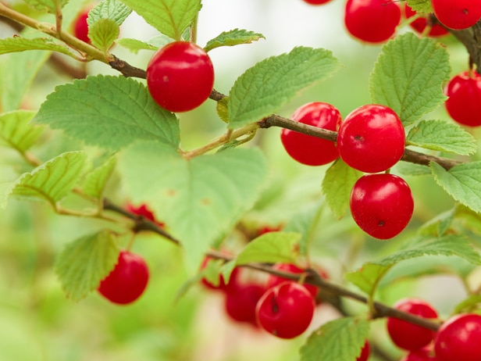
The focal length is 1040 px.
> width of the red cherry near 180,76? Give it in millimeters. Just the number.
12
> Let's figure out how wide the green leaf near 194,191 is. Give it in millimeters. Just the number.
22
